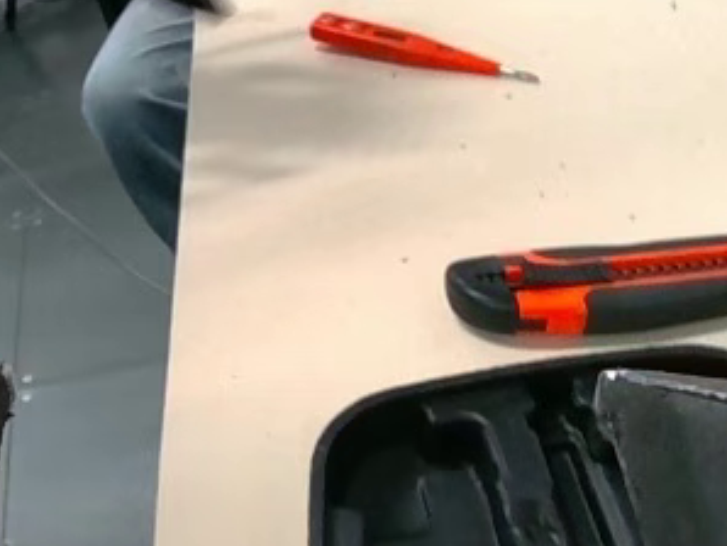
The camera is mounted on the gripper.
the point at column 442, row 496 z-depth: 28 centimetres
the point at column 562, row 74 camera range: 48 centimetres
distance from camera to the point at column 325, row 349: 34 centimetres
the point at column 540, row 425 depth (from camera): 28 centimetres
